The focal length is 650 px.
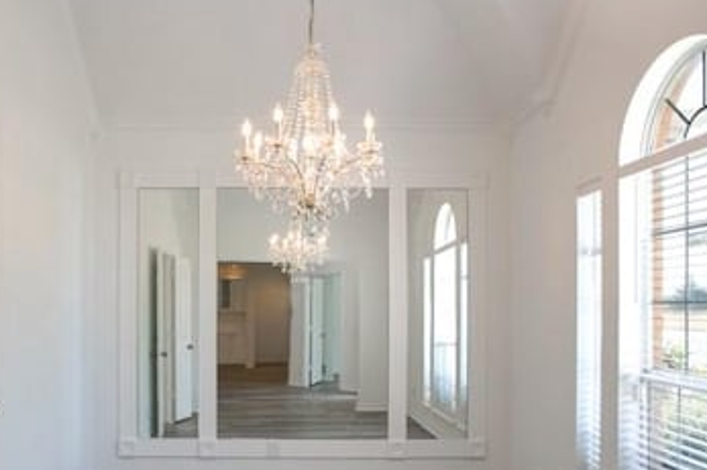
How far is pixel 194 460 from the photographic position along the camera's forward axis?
513 centimetres

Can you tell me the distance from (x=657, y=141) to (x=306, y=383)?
3.38 metres

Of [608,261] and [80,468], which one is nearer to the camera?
[608,261]

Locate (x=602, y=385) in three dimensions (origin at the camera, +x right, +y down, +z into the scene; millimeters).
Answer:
(1434, 894, 3906)

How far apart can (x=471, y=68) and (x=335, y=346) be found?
8.29 ft

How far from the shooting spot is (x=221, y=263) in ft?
17.9

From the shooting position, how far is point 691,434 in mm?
3246

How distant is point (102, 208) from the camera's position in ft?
17.3

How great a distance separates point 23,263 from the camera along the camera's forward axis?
150 inches

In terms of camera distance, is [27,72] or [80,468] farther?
[80,468]

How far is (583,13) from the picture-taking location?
4.21m

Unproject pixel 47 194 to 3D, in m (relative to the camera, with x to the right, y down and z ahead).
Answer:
(-2.06, -0.27, 4.24)

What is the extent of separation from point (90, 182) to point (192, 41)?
54.5 inches

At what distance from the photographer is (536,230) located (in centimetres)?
501

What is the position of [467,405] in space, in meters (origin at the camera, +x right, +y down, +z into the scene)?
(0.94, 1.44, 5.43)

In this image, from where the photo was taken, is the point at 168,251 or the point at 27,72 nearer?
the point at 27,72

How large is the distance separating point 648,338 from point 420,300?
83.9 inches

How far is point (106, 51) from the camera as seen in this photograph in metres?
4.97

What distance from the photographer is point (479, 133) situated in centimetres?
569

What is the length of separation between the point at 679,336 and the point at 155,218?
391cm

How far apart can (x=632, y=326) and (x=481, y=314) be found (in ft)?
5.98
